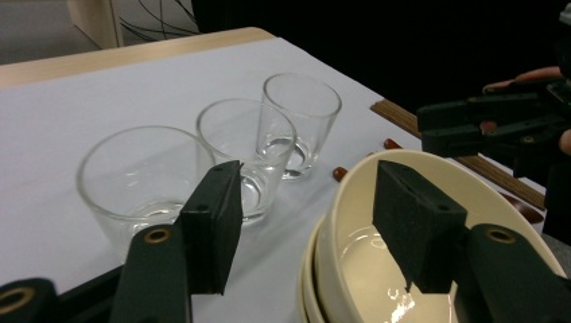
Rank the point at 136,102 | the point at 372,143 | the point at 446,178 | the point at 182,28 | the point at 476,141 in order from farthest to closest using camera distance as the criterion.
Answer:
the point at 182,28, the point at 372,143, the point at 136,102, the point at 476,141, the point at 446,178

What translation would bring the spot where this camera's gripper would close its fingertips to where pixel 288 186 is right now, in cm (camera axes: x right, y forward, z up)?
(-0.5, 18.4, -1.7)

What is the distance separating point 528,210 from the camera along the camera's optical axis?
331 millimetres

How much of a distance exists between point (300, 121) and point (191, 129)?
14.4 centimetres

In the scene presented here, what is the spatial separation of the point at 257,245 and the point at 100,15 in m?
1.792

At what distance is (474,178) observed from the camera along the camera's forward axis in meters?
0.163

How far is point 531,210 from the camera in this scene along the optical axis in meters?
0.332

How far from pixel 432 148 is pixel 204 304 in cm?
21.1

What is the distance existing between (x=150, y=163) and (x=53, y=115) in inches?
7.08

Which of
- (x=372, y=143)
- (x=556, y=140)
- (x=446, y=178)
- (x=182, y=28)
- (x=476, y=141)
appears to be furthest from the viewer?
(x=182, y=28)

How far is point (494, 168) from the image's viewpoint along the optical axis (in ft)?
1.292

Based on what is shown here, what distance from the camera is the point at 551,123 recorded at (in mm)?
200

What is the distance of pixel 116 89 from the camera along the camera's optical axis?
13.77 inches

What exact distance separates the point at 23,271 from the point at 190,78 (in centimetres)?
28.3

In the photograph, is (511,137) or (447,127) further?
(447,127)

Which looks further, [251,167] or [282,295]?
[282,295]

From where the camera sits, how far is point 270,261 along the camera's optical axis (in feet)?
0.768

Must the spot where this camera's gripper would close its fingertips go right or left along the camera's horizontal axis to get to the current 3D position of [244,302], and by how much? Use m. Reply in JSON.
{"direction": "left", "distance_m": 0.038}

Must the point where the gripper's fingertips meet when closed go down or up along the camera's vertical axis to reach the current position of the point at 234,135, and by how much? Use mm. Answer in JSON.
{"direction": "up", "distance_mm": 30}

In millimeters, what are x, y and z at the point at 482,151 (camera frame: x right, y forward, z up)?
(152, 222, 8)

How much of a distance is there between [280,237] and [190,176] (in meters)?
0.092

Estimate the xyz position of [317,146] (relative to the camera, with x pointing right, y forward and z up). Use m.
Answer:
(0.031, 0.277, 0.015)

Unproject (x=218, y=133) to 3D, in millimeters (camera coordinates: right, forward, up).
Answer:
(-53, 236, 23)

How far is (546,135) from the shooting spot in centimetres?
19.5

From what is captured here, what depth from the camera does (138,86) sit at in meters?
0.362

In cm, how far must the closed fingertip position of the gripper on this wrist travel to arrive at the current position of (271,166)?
8.8

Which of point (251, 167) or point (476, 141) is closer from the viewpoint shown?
point (251, 167)
